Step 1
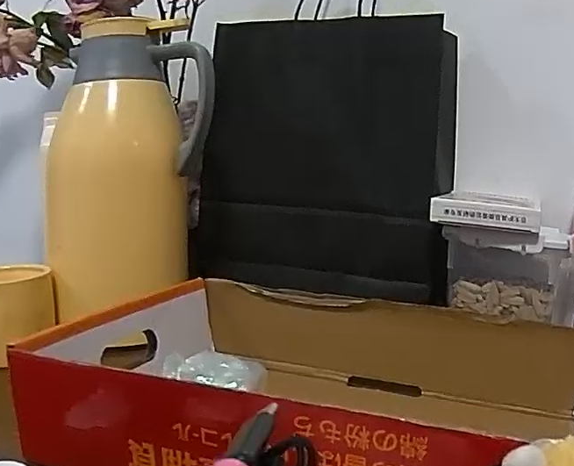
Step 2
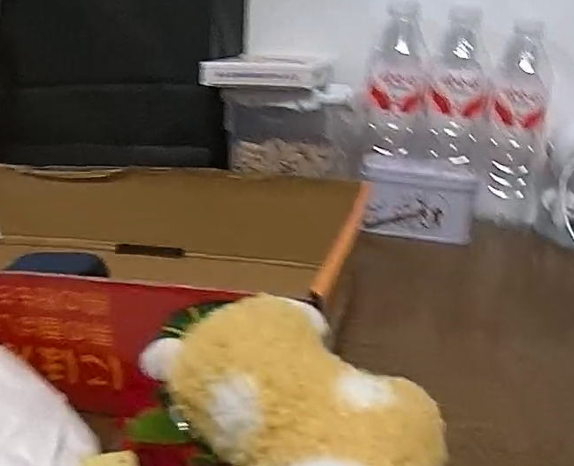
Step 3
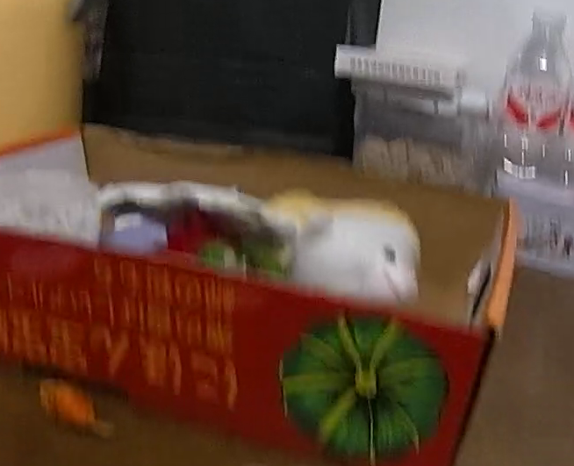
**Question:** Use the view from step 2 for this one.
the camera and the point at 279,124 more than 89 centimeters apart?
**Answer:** Nope.

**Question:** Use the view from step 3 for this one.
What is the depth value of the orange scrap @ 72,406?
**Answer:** 24.3 centimeters.

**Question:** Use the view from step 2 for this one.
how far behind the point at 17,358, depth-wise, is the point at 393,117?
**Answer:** 36.5 centimeters.

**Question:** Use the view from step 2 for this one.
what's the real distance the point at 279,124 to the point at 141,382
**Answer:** 36.6 centimeters.

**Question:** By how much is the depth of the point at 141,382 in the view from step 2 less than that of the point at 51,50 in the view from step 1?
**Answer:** 42.9 centimeters.

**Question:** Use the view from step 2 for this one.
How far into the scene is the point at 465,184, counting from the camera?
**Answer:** 58.0 centimeters.

